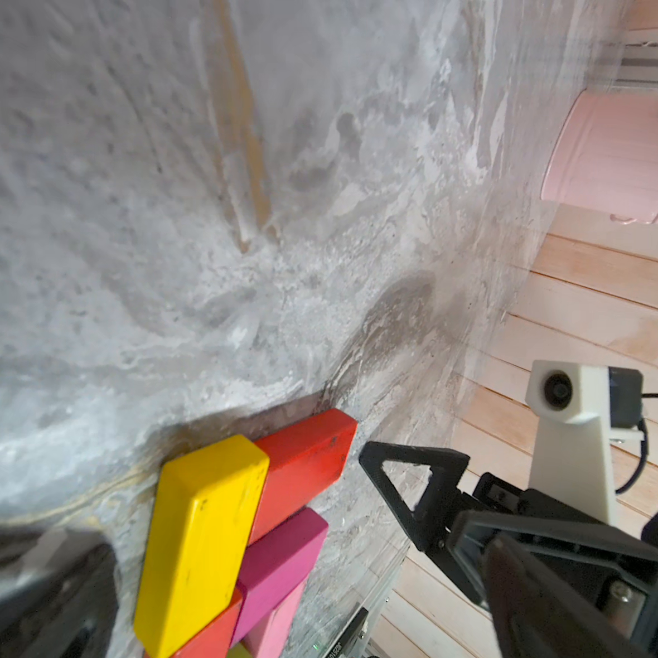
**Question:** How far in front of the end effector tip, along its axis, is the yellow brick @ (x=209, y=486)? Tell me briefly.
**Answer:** 0.9 centimetres more.

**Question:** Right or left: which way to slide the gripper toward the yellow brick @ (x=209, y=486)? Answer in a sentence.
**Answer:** I'd say left.

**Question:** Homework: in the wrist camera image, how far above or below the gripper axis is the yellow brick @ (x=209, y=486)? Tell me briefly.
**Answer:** 1.3 centimetres up in the tool frame.

